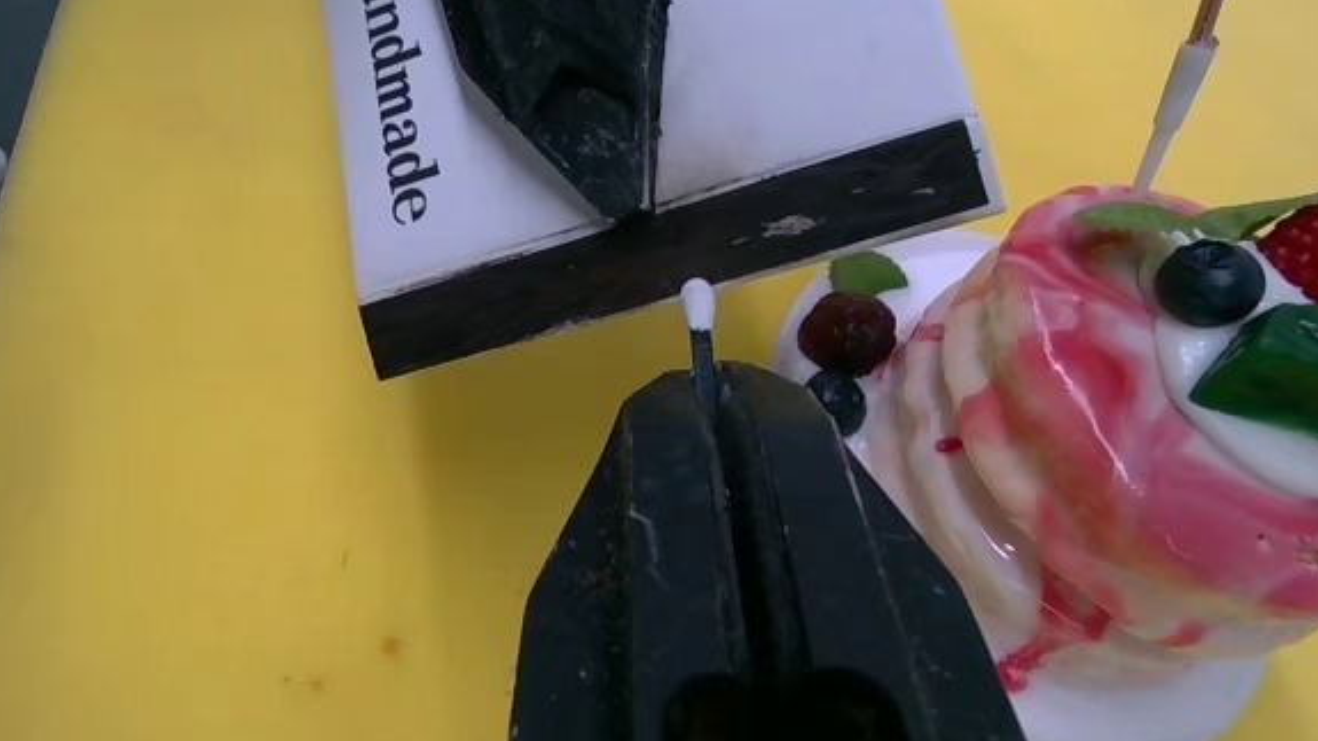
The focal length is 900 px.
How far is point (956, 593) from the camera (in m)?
0.066
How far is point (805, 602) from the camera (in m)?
0.061
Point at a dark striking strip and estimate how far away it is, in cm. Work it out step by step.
Position in the image: (911, 180)
Endpoints: (370, 342), (974, 162)
Span in pixels = sqrt((974 - 370)**2 + (342 - 162)**2) = 630 px
Actual span ~ 8.1 cm
Distance = focal length * actual span / span in pixels = 900 * 8.1 / 630 = 11.6 cm
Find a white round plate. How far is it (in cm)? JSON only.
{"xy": [1108, 730], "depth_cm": 17.0}
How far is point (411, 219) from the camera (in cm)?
12.3
